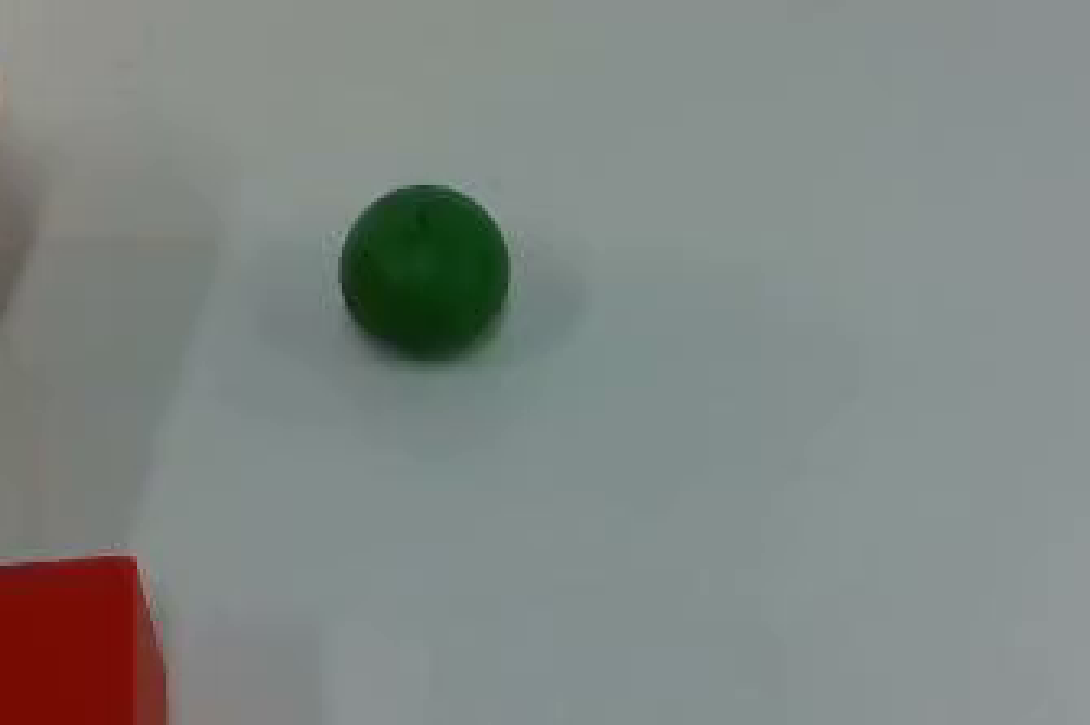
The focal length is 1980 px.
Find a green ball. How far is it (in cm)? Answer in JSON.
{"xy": [427, 258], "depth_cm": 50.1}
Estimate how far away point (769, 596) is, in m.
0.476
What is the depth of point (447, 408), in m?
0.513
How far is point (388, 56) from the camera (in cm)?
60.4
